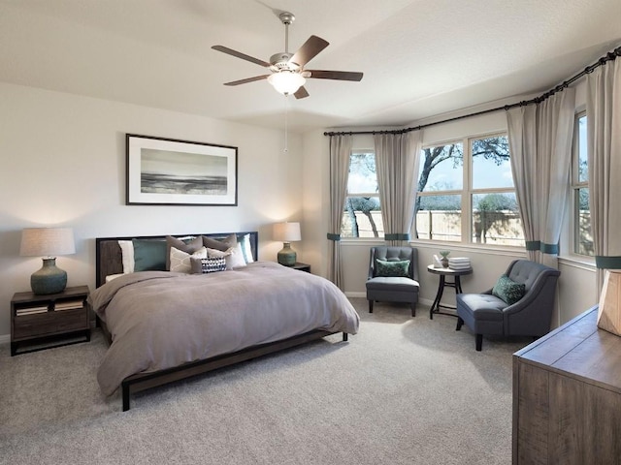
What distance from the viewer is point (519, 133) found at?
3.99m

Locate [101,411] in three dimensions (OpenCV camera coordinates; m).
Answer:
(-1.48, 1.27, 2.39)

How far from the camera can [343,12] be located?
8.55 feet

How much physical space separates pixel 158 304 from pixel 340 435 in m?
1.64

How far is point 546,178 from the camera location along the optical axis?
368 centimetres

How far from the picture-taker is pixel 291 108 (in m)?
4.70

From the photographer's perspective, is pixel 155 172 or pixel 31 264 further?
pixel 155 172

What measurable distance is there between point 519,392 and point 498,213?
365cm

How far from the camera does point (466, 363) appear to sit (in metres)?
3.14

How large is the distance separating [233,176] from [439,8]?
3.56 meters

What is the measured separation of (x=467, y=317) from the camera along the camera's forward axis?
12.0 ft

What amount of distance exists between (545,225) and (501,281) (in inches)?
30.5

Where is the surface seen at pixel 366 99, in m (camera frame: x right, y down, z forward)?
(0.73, -1.73, 4.38)

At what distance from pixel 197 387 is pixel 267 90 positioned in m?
3.41

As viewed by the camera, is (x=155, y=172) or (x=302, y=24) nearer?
(x=302, y=24)

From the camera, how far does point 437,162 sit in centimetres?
514

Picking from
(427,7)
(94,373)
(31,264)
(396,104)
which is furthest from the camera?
(396,104)

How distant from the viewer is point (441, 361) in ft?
10.4

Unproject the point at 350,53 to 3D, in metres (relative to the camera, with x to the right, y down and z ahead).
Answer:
(0.38, -1.71, 3.21)

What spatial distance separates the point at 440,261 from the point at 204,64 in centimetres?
376

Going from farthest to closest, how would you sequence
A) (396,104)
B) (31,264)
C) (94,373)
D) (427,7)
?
(396,104)
(31,264)
(94,373)
(427,7)

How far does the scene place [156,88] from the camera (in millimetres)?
3961

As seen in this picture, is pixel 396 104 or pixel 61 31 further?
pixel 396 104
